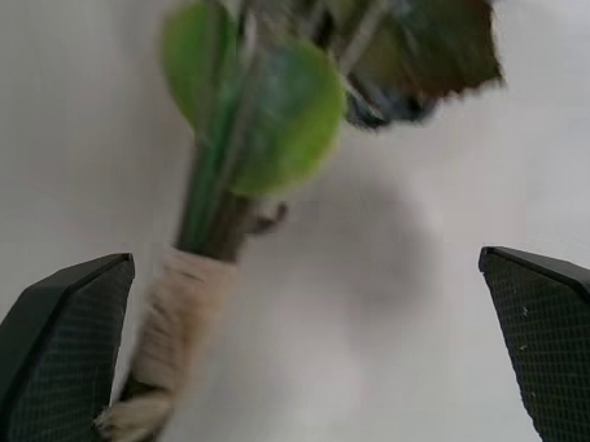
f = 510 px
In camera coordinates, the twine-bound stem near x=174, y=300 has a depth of 3.5 in.
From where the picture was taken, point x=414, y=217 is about 4.7 in away.
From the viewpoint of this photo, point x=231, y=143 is 3.4 in away.
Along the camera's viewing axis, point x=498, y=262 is 3.9 in out.
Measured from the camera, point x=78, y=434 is 2.9 in away.
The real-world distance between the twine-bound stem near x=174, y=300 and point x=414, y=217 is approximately 2.4 in.
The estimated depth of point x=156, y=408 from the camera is 3.5 in.
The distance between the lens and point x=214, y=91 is 3.3 in.
